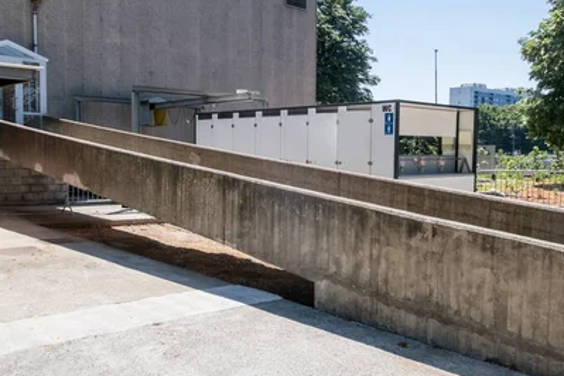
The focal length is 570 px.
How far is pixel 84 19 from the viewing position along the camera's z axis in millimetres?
18054

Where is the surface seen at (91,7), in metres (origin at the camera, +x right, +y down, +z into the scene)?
(-6.04, -5.70, 18.20)

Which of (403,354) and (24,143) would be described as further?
(24,143)

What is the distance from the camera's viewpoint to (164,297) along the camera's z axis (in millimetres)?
6903

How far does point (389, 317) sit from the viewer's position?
19.2 ft

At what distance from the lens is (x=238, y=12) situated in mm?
22674

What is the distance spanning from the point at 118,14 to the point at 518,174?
17.1 m

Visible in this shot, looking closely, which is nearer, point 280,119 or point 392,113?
point 392,113

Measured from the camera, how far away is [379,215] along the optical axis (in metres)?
5.97

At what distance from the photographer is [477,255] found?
16.9 feet

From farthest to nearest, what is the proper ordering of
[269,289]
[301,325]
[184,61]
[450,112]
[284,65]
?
[284,65] > [184,61] > [450,112] > [269,289] > [301,325]

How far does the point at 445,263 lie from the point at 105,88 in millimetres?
15502

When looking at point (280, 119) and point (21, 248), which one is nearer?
point (21, 248)

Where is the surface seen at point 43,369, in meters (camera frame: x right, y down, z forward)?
(-1.91, 1.45, 4.53)

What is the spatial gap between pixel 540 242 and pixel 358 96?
34.4m

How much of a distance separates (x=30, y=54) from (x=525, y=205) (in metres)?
13.4

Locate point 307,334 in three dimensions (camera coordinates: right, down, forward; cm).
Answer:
(26, 148, 571)

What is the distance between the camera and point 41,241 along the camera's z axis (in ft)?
34.3

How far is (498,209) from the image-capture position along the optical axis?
7.80 metres

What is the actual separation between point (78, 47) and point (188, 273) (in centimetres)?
1213

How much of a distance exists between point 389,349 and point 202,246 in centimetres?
637

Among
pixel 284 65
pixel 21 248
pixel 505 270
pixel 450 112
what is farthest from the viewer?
pixel 284 65

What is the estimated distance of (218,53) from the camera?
22.0 m
